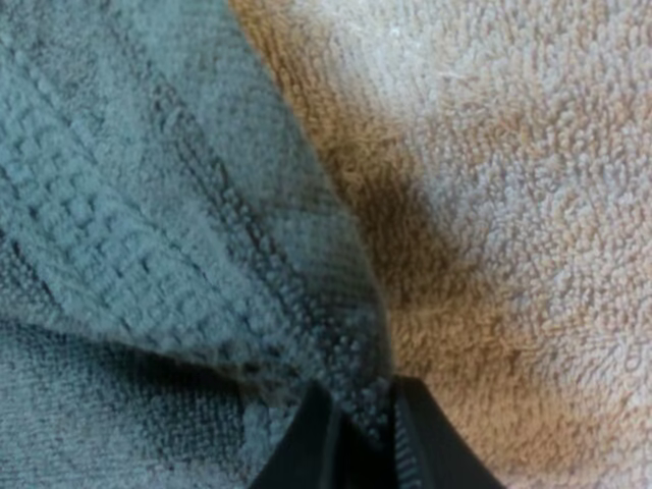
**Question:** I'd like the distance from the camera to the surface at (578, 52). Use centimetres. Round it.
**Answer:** Approximately 13cm

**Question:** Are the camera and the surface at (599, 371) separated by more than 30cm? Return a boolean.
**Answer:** False

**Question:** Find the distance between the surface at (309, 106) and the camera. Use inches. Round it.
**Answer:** Approximately 6in

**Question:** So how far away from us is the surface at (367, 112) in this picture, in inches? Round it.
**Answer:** Approximately 6in

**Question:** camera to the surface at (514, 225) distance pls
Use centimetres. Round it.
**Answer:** Approximately 14cm

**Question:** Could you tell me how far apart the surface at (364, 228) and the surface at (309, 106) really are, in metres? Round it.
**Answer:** Approximately 0.03m

